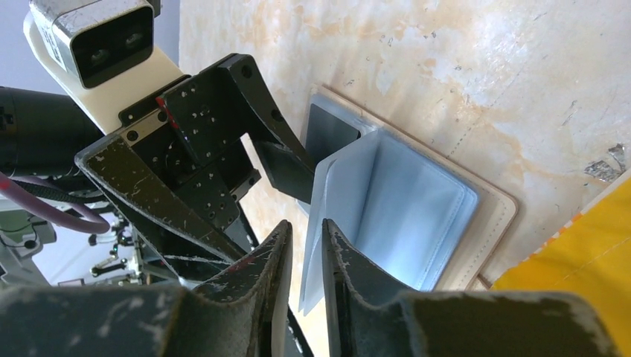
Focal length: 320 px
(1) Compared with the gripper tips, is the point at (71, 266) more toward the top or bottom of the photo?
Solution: bottom
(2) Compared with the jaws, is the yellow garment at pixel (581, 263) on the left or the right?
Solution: right
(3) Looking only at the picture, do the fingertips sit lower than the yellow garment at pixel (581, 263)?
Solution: no
